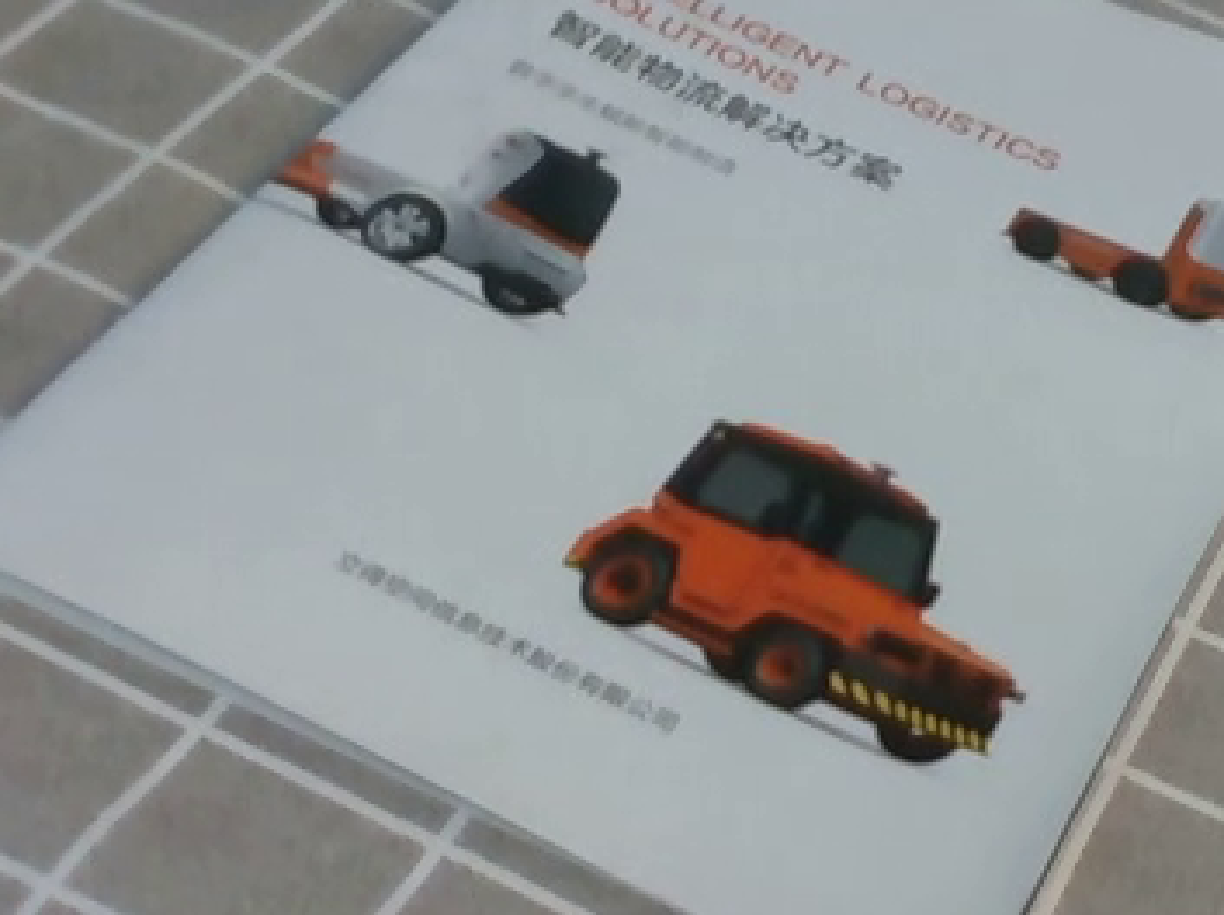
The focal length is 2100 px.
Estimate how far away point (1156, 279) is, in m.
0.48
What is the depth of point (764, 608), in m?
0.41
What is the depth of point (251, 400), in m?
0.42
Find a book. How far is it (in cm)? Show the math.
Location: (702, 434)
Opposite edges: (302, 146), (1194, 571)
Size in pixels = √((1194 − 302)² + (571 − 146)²) = 988 px
True size ≈ 21.5 cm
Depth = focal length × true size ÷ size in pixels = 2100 × 21.5 ÷ 988 = 45.7 cm
